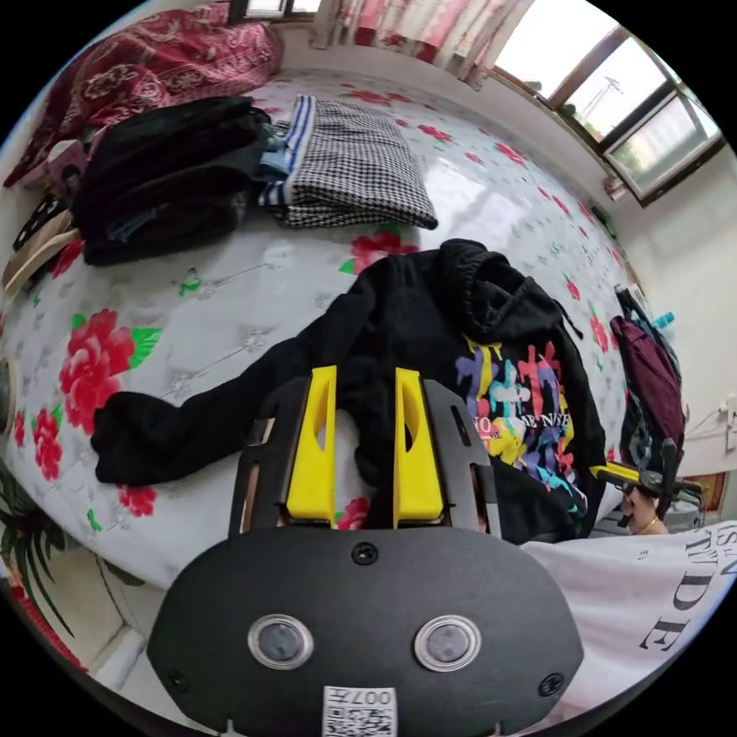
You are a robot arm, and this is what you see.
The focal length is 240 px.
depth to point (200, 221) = 252 millimetres
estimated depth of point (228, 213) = 260 millimetres
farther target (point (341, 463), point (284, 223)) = Point (284, 223)
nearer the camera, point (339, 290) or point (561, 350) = Point (339, 290)
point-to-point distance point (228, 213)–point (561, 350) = 640 millimetres
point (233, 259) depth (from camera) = 305 millimetres
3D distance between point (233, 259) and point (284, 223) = 99 millimetres
